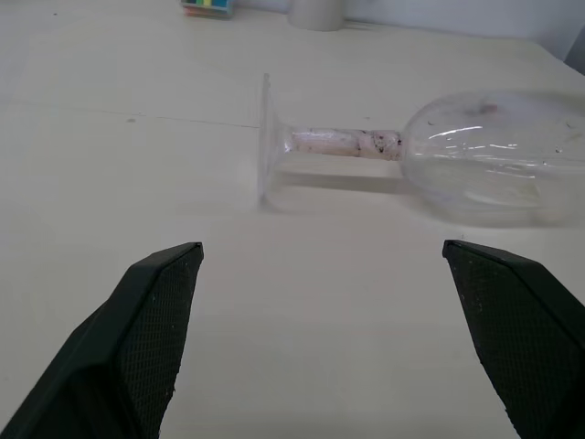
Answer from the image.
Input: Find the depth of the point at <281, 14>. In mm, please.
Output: 579 mm.
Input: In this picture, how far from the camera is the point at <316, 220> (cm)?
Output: 22.5 cm.
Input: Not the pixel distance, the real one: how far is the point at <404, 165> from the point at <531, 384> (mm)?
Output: 168 mm.
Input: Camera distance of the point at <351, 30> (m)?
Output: 0.563 m.
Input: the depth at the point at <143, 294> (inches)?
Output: 2.6 in.
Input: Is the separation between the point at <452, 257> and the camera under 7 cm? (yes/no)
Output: No.
